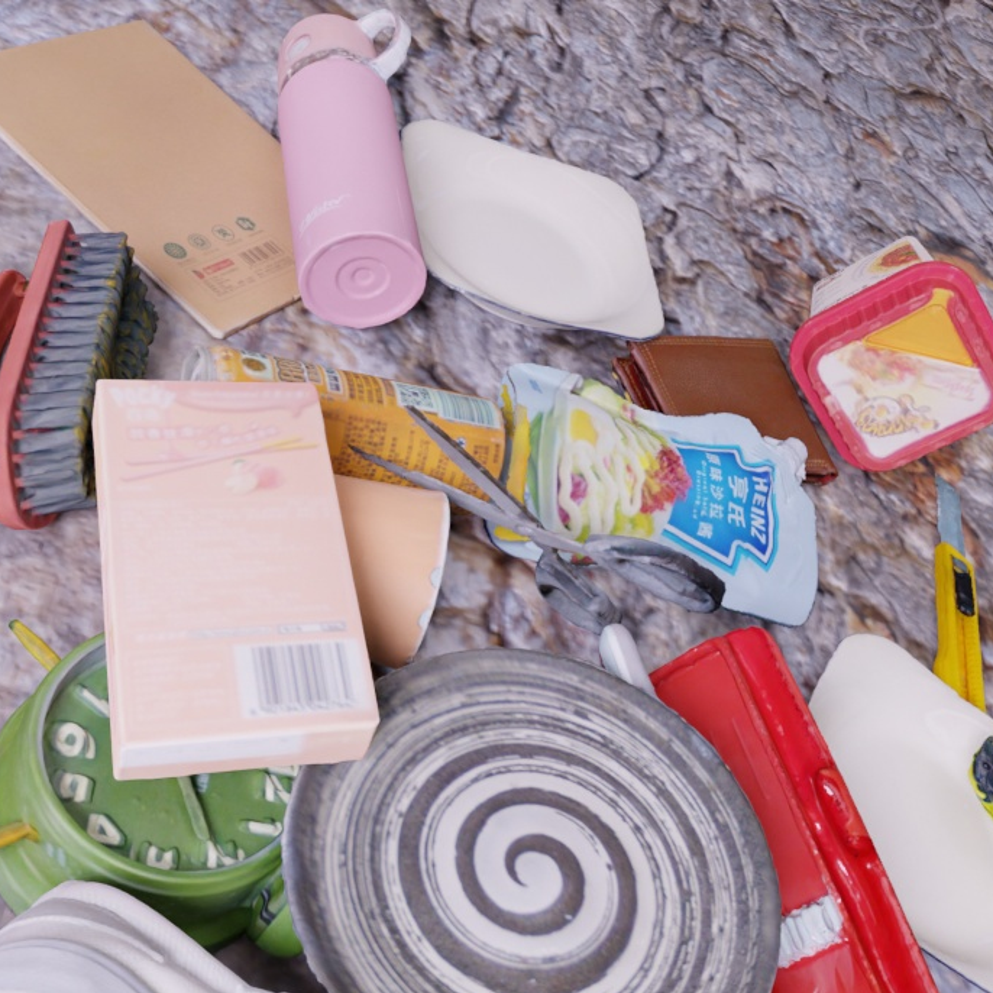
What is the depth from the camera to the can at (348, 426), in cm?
61.1
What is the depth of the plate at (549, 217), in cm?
78.8
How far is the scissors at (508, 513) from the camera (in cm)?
57.6
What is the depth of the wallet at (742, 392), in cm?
78.6
